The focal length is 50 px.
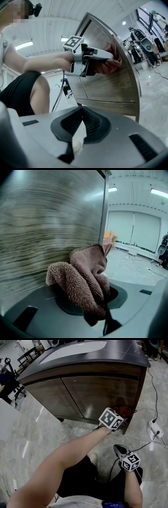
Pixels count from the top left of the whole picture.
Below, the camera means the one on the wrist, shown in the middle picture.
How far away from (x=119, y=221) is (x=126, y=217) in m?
0.535

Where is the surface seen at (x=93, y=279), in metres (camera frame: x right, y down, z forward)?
(0.013, 0.039, 0.068)

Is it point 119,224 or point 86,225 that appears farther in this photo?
point 119,224

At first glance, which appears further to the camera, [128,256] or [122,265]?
[128,256]

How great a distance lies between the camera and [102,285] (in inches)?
2.75

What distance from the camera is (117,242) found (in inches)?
104.71

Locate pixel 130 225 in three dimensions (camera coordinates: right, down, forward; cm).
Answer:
(259.2, -165.5, 183.8)

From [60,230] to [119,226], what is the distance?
11.570 ft

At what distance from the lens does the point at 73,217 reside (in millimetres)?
72

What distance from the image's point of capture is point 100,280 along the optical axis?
76mm

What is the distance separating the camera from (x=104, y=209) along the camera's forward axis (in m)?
0.083

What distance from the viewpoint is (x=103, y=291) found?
0.065 metres

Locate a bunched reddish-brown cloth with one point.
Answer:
(83, 278)

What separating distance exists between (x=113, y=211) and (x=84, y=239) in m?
3.945

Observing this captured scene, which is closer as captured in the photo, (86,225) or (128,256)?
(86,225)

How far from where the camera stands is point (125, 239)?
229.1cm

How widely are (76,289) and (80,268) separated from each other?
30 mm

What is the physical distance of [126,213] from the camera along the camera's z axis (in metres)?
1.782
